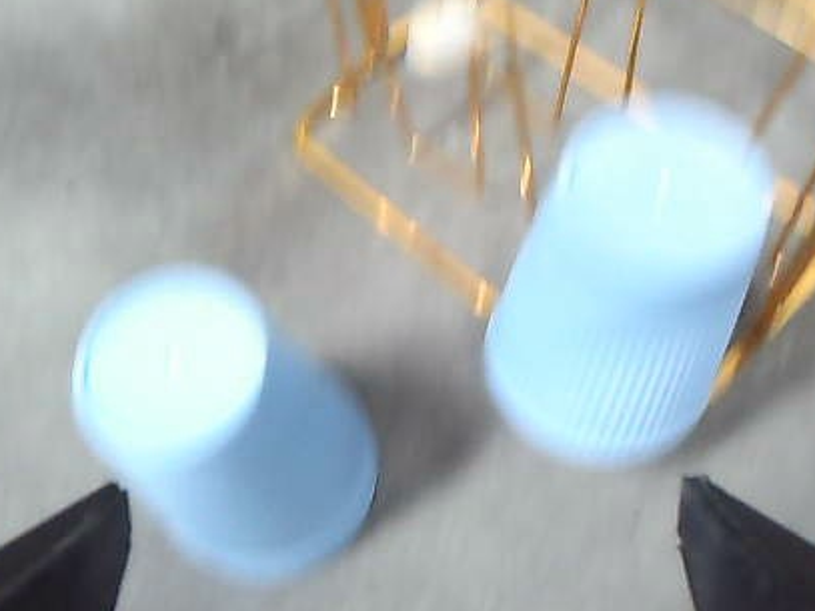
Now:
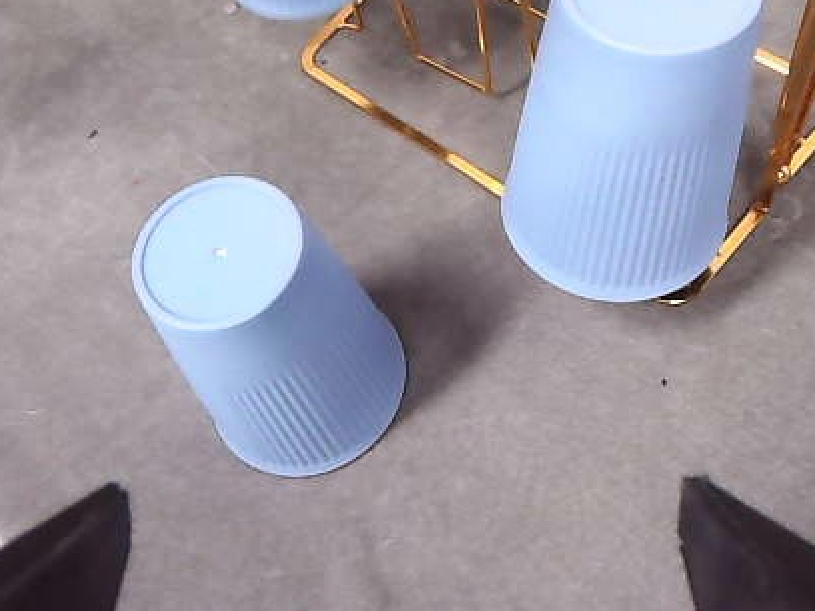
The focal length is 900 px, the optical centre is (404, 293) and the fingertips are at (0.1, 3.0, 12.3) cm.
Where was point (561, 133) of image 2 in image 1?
[551, 309]
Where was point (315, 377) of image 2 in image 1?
[274, 488]
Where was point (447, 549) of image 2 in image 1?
out of view
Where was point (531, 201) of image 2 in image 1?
[517, 348]
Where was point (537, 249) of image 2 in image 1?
[522, 388]
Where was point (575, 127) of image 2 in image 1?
[566, 309]
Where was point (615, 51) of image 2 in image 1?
[611, 258]
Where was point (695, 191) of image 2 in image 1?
[686, 374]
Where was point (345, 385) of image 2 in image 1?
[308, 493]
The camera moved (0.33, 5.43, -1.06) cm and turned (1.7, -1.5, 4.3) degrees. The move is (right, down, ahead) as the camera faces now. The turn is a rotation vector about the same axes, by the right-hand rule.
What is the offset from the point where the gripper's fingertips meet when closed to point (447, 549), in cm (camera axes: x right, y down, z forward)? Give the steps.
In image 1: out of view, so can't triangulate
Depth by eye ≈ 33.3 cm
Right of the camera = (x - centre x) · depth / focal length = (447 - 404) · 33.3 / 900 = 1.6 cm
Down from the camera = (y - centre y) · depth / focal length = (549 - 293) · 33.3 / 900 = 9.5 cm
From the fingertips = (right, down, depth) - fingertips = (1.6, 9.5, 33.3) - (0.1, 3.0, 12.3) = (1.5, 6.5, 21.0) cm
Is that point where the fingertips would close? no
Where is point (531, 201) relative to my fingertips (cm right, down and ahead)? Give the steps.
In image 1: (517, 348)
Lens distortion: small
Corrected for the turn = (517, 348) rotated by (-1.7, 1.5, -4.3) degrees = (546, 366)
Disparity in y = 366 - 201 = 165 px
Pixels from centre = 366 - 293 = 73 px
Depth = (focal length · move down - pixels from centre · move ahead) / disparity = (900 · 5.43 - 73 · (-1.06)) / 165 = (4887 - (-77.38)) / 165 = 4964.38 / 165 = 30.1 cm
Right of the camera = (x - centre x) · depth / focal length = (531 - 404) · 30.1 / 900 = 4.2 cm
Down from the camera = (y - centre y) · depth / focal length = (201 - 293) · 30.1 / 900 = -3.1 cm
From the fingertips = (right, down, depth) - fingertips = (4.2, -3.1, 30.1) - (0.1, 3.0, 12.3) = (4.1, -6.1, 17.8) cm
Is that point where the fingertips would close? no
